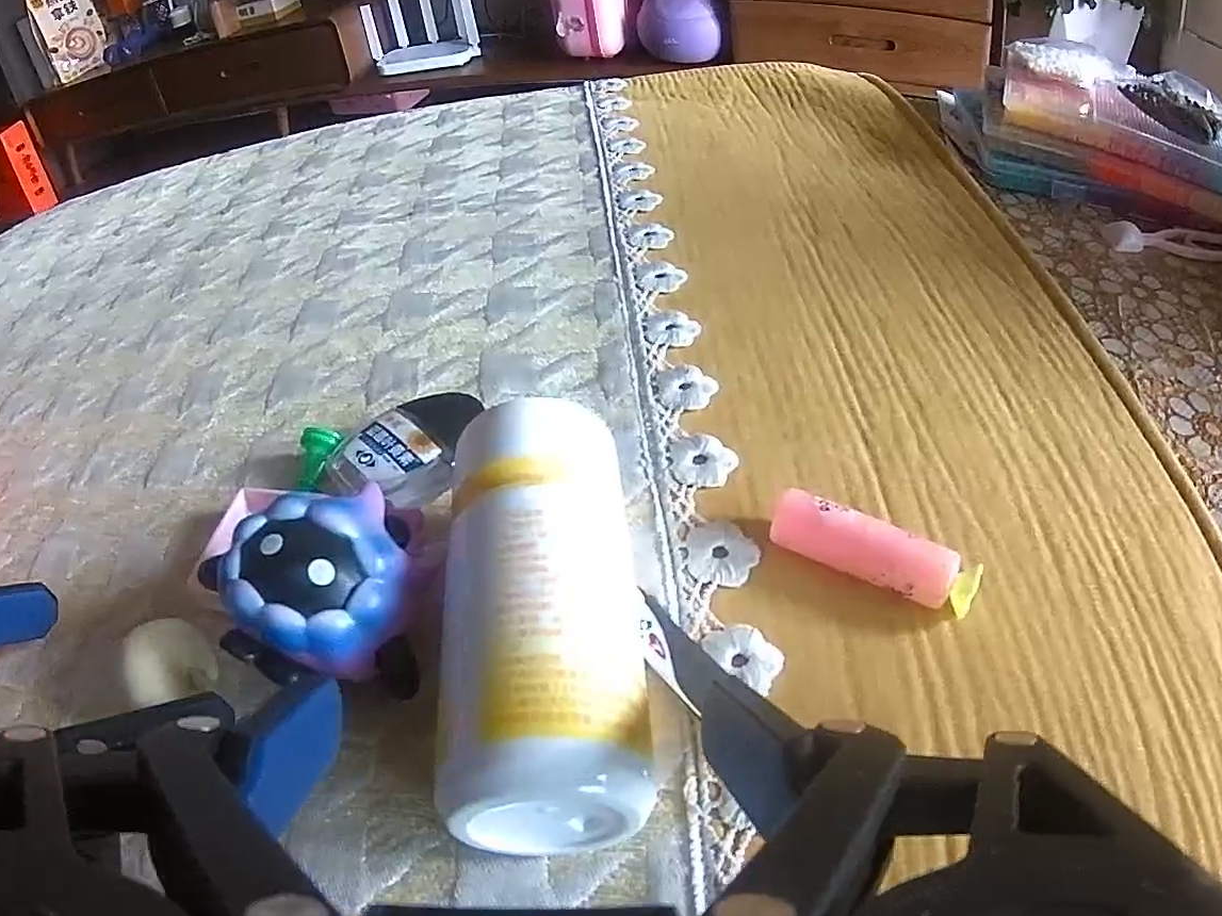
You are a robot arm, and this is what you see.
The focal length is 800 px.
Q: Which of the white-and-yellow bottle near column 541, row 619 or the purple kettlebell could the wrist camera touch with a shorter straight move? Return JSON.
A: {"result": "the white-and-yellow bottle"}
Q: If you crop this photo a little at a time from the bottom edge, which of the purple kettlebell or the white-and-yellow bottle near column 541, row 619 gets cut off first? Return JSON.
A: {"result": "the white-and-yellow bottle"}
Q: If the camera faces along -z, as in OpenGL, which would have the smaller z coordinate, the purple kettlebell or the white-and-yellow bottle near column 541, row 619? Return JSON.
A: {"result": "the purple kettlebell"}
